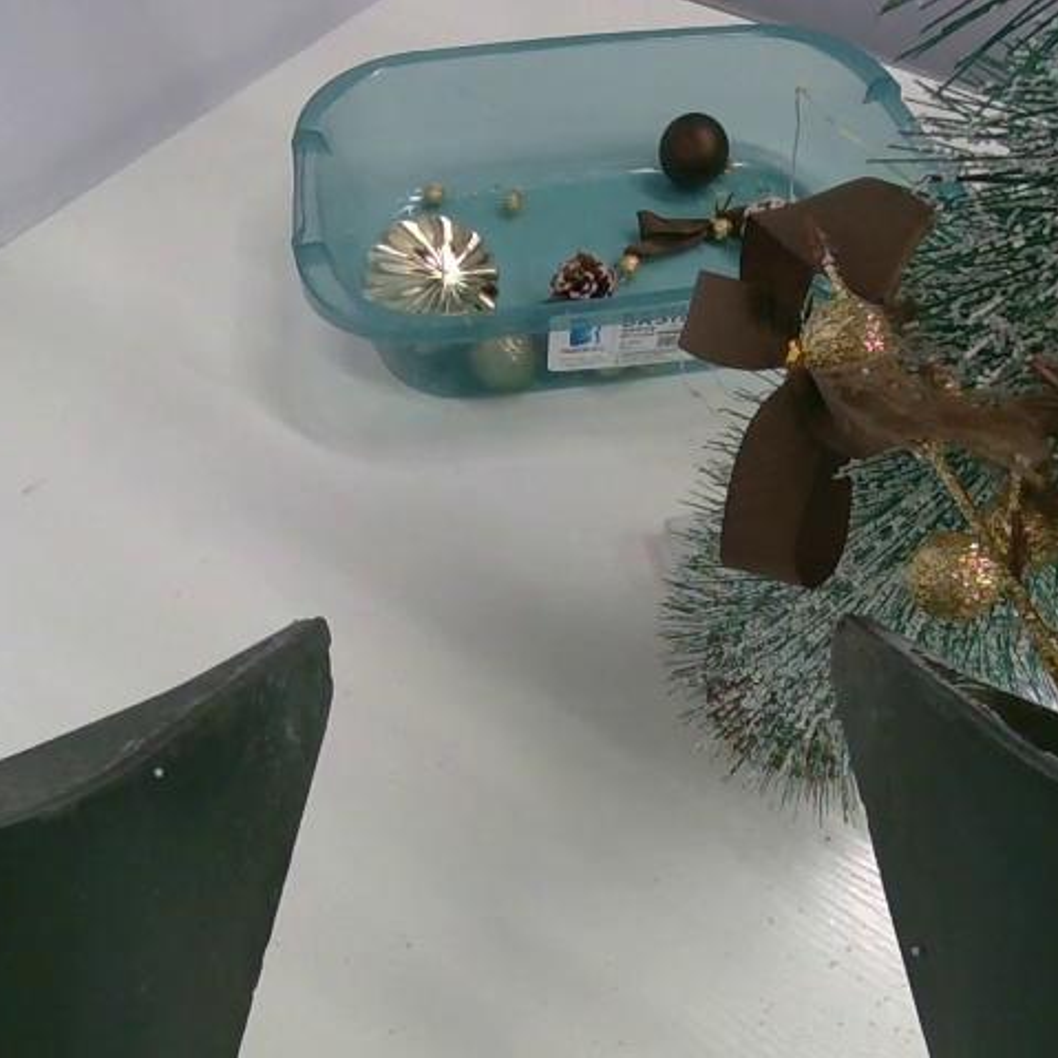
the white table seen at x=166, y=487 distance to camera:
46 cm.
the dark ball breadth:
5 cm.
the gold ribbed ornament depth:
47 cm.
